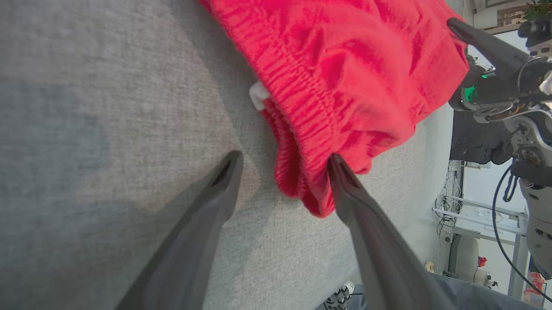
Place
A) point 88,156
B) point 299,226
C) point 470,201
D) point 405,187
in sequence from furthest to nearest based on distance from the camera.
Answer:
point 470,201, point 405,187, point 299,226, point 88,156

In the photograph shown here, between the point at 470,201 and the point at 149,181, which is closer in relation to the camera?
the point at 149,181

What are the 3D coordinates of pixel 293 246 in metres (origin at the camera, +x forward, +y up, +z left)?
(0.120, -0.056, -0.011)

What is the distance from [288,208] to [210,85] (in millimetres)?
72

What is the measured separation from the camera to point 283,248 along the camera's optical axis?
115 millimetres

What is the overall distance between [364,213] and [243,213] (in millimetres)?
48

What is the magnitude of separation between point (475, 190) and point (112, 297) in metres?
3.66

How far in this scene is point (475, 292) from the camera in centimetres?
67.7

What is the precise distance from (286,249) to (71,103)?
0.362 feet

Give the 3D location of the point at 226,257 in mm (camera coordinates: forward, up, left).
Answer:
(89, -47, 21)

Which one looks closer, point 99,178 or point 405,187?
point 99,178

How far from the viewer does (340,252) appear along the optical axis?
0.545 feet

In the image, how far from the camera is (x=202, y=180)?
7.5 centimetres

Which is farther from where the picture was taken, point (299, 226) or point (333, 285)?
point (333, 285)

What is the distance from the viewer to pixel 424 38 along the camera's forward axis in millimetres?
166

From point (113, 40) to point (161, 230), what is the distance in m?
0.06

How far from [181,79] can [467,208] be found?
11.629ft

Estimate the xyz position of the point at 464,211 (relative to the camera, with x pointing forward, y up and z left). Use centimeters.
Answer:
(252.4, -78.7, -235.5)

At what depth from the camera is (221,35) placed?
2.84 inches

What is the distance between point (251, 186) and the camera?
91 mm

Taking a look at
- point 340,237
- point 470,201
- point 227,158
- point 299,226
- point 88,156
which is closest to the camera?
point 88,156

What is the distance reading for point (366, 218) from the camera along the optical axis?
6.8 centimetres

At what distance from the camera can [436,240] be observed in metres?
2.29
